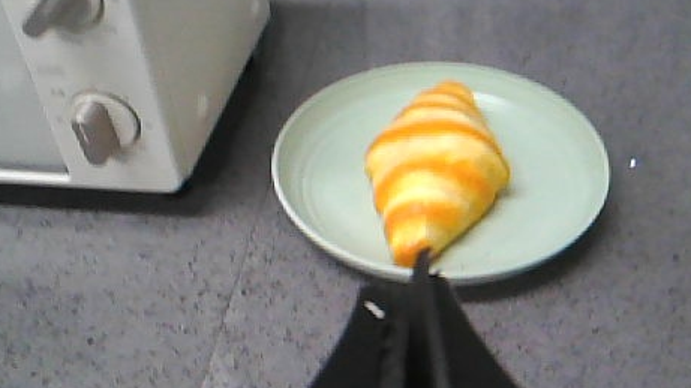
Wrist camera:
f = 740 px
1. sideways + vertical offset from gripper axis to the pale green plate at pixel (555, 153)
9.6 cm to the right, then 10.0 cm down
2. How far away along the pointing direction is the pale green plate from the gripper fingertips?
approx. 33.1 cm
